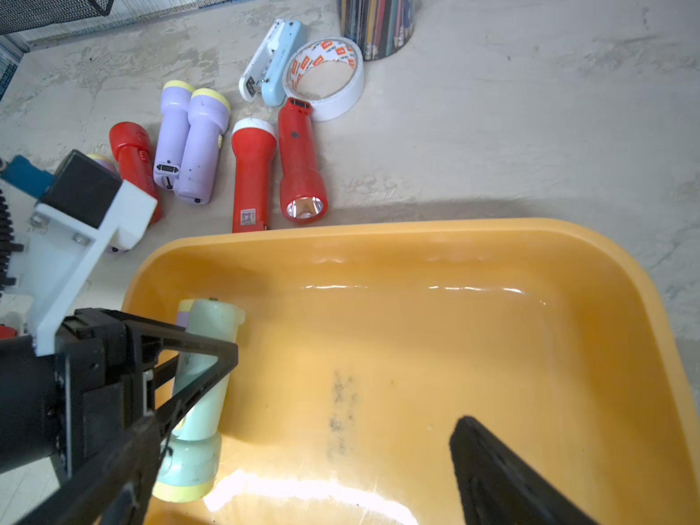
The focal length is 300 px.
If this photo were rotated 180 degrees, which side of the tape roll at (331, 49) would the lilac flashlight at (209, 105) be on: left or right? Return JSON.
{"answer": "right"}
Moving your eyes upward from the bottom of the picture, which do you hit first: the tape roll or the red flashlight at (301, 187)? Return JSON.
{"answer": "the red flashlight"}
Would pushing the lilac flashlight at (209, 105) to the right, as seen from the camera, move it toward the tape roll? Return JSON.
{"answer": "yes"}
